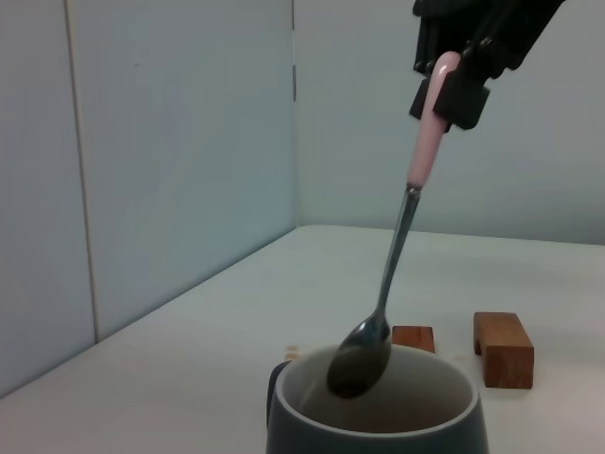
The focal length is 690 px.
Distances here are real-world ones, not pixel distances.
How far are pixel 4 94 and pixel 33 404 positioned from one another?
0.206 meters

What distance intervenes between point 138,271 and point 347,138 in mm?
376

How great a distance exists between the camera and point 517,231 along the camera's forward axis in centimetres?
84.4

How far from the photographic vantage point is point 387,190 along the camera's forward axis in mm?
887

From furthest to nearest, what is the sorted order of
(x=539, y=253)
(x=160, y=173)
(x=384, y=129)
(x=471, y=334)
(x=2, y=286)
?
(x=384, y=129) → (x=539, y=253) → (x=160, y=173) → (x=471, y=334) → (x=2, y=286)

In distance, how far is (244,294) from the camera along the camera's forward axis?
66.1 cm

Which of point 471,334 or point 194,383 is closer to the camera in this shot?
point 194,383

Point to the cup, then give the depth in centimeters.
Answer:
(376, 437), 23.9 centimeters

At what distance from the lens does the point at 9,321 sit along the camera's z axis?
477 millimetres

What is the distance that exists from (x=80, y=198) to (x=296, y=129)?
42.3 centimetres

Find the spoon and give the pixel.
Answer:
(399, 249)

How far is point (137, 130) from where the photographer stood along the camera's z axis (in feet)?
1.938

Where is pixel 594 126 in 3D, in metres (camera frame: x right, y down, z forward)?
(0.324, -0.112, 0.787)

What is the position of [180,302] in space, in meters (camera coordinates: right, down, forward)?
(-0.114, 0.070, 0.646)

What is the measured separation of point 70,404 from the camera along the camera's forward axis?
46.2 cm

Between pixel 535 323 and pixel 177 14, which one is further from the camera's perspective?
pixel 177 14

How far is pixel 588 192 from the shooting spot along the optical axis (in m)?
0.806

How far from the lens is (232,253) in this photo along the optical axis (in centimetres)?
76.6

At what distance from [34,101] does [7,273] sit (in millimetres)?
120
